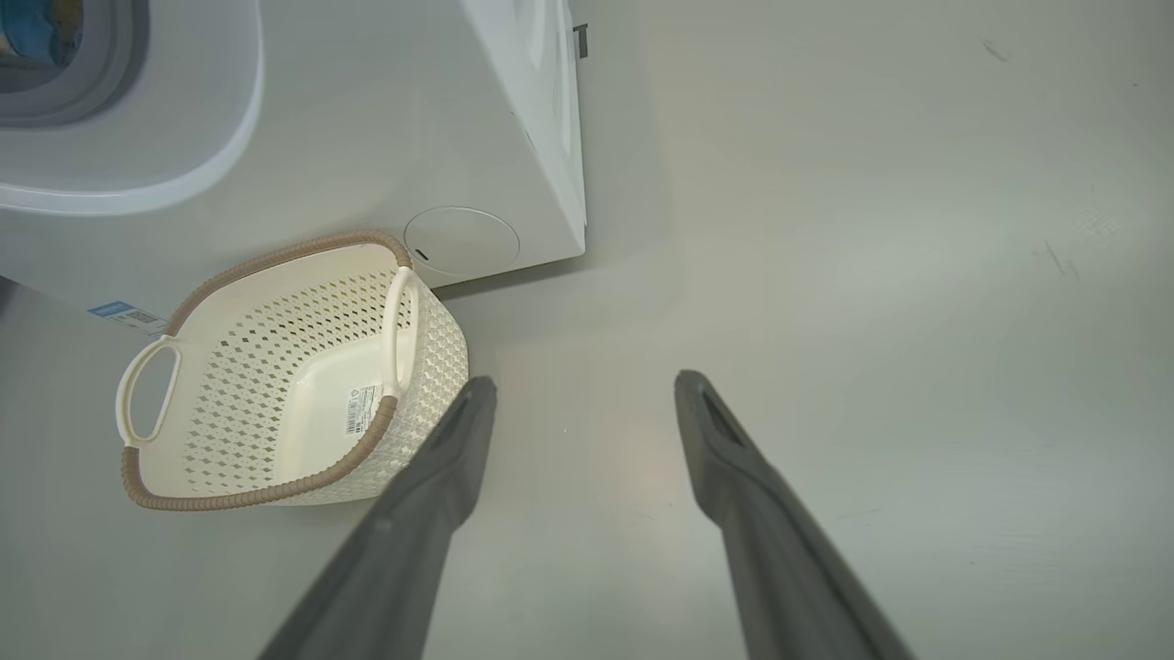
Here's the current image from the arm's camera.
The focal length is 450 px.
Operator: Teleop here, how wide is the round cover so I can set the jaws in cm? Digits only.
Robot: 10.9
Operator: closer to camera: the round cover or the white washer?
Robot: white washer
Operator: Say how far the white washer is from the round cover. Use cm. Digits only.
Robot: 13.1
